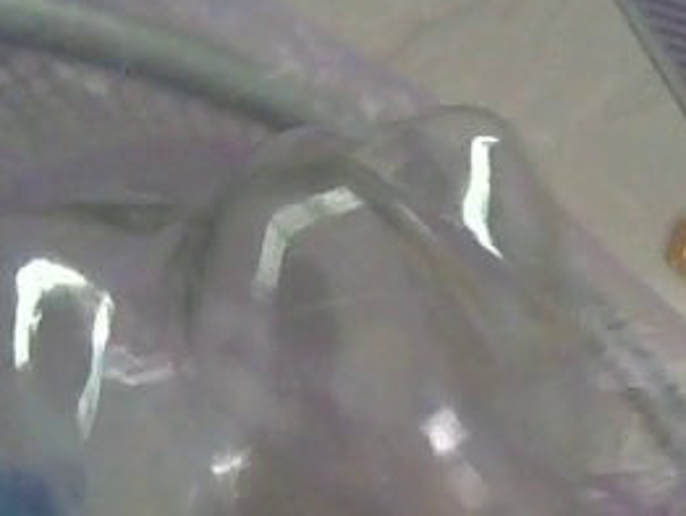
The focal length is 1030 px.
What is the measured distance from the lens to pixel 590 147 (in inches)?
21.18

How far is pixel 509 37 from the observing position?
536 mm

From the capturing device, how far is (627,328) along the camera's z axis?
150 mm

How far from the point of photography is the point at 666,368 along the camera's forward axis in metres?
0.15

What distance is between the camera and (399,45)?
50.5 cm

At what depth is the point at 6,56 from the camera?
12.5cm

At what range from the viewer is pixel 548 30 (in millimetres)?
550

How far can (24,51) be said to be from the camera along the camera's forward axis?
0.409 feet
